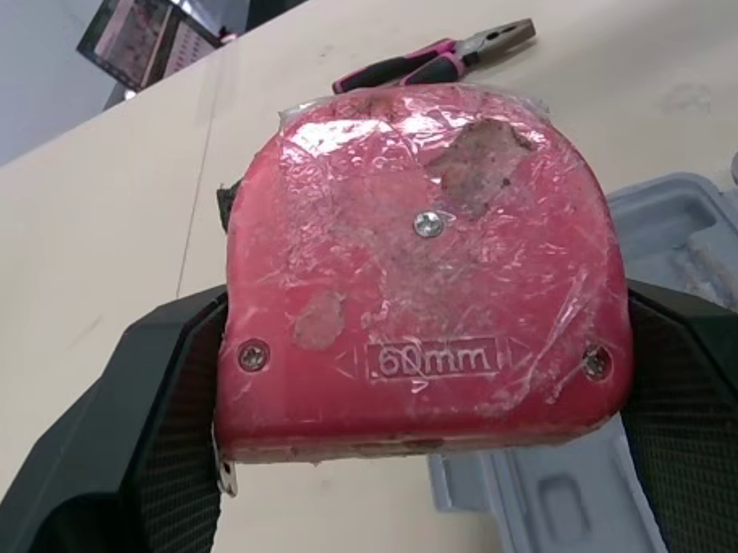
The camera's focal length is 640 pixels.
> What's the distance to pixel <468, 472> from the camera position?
Somewhere near 22.1 centimetres.
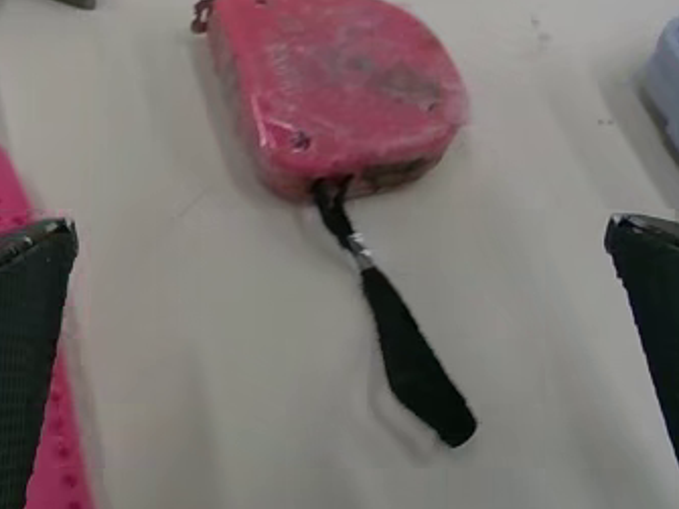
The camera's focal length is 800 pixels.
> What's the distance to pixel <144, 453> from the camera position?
Somewhere near 14.5 centimetres.
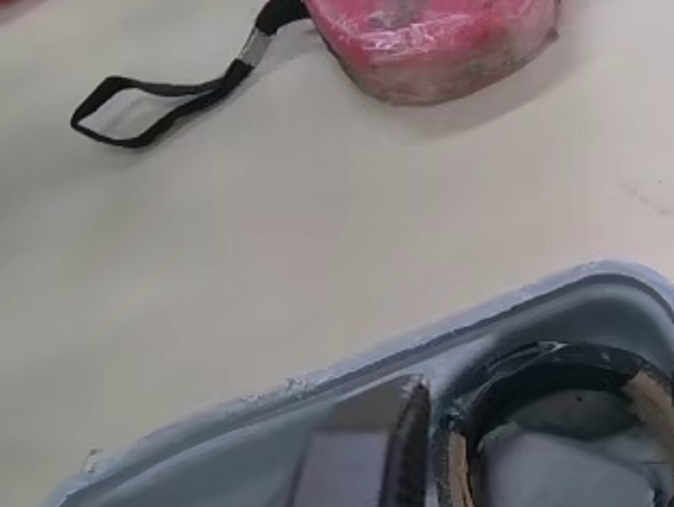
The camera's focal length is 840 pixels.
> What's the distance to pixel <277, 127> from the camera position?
Somewhere near 20.8 centimetres.
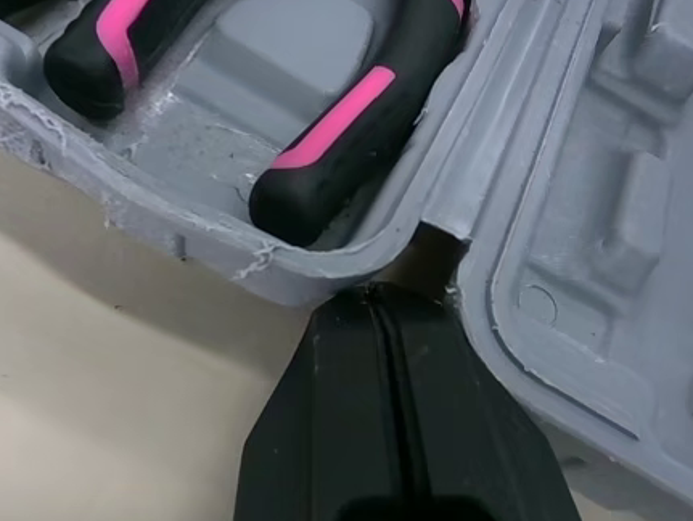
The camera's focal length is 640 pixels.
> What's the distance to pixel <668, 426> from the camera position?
Somewhere near 10.7 centimetres.
